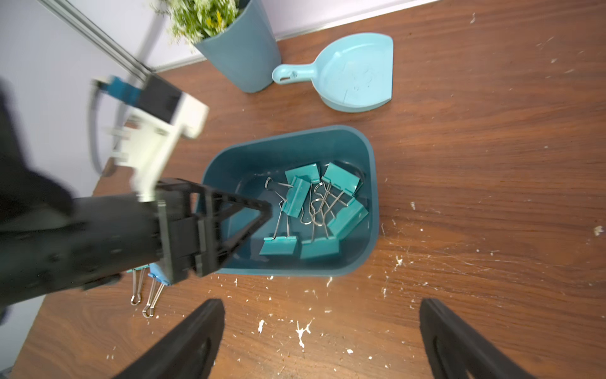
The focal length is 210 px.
move to the tapered blue-grey pot at x=243, y=51 in tool frame (centimetres; positive means right and down and forward): (-11.4, -12.2, 35.0)
the dark teal storage box at x=238, y=170 vs the teal clip at x=308, y=172 closer to fingers: teal clip
jaw tips to the light blue dustpan at x=350, y=74 forward along the gripper's axis (centimetres): 35.6
lateral move to align with the light blue dustpan at x=350, y=74 (centimetres; count right as positive): 6.9
